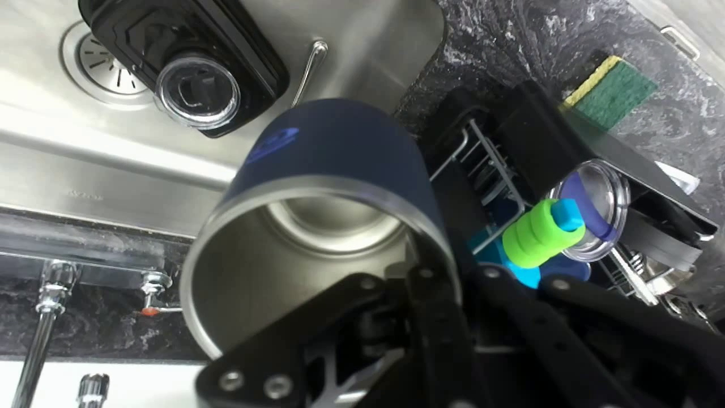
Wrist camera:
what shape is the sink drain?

The drain is round.

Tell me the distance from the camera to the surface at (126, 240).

55.2 centimeters

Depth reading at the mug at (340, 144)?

14.3 centimeters

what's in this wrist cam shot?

A dark metal cup is held by the gripper over a kitchen sink area, with a black container in the sink, a crowded dish rack and a sponge on the dark counter.

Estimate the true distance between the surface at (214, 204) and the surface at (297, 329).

57.7 centimeters

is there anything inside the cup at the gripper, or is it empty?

It looks empty, with just the bare metal interior showing.

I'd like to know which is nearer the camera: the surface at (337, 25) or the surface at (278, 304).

the surface at (278, 304)

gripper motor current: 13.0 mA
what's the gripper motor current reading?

The gripper motor current is 13.0 mA.

